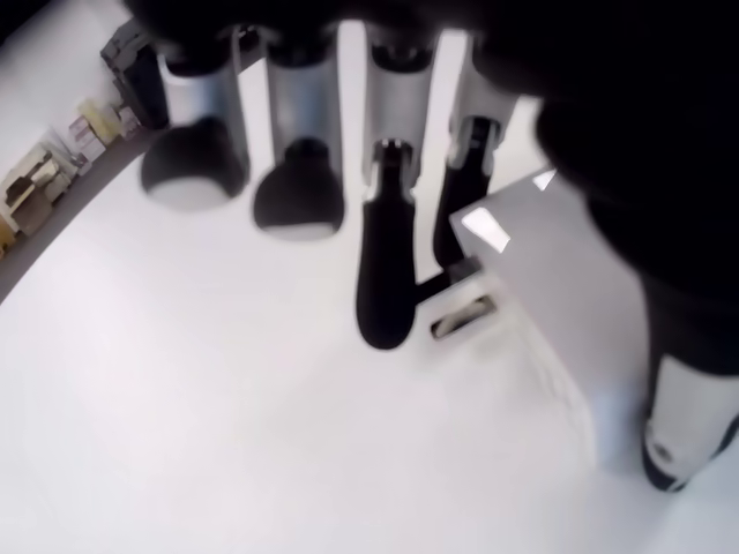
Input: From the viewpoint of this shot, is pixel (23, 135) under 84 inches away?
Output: no
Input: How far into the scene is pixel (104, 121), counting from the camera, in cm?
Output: I'd estimate 544.1 centimeters.
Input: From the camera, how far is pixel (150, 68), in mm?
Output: That's 4791 millimeters.
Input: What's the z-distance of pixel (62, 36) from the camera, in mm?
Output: About 4784 millimeters from the camera.
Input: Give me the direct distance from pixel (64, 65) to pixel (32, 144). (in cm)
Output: approx 119.7 centimeters
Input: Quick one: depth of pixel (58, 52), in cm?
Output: 485.5 centimeters, roughly.
